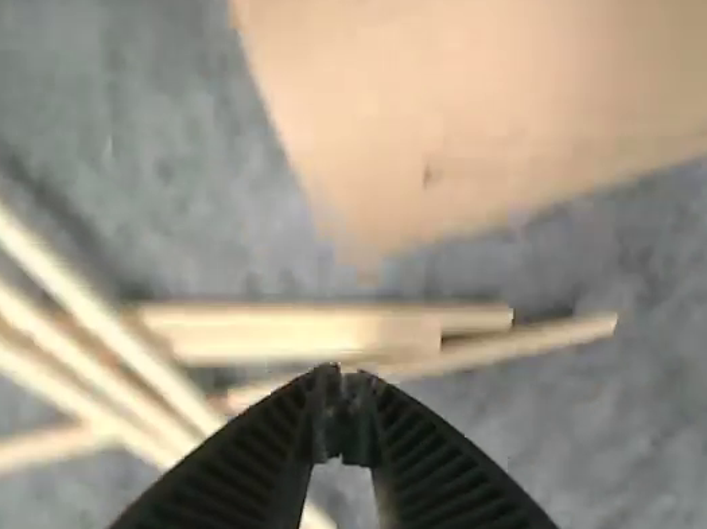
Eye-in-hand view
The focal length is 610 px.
**Please tell me the depth of the spot at pixel (160, 203) as seen from the camera. I need it in m.**
~0.140 m

**Please tell me the depth of the spot at pixel (461, 308) as seen from the camera. I need it in m.**
~0.150 m

**Please tell me the depth of the spot at pixel (544, 497) as seen from the camera. I need it in m.**
~0.166 m

**Please tell me the depth of the spot at pixel (164, 296) as seen from the camera. I need it in m.**
~0.144 m

**Please tell me the depth of the spot at pixel (49, 396) as seen from the camera. I need it in m.**
~0.147 m

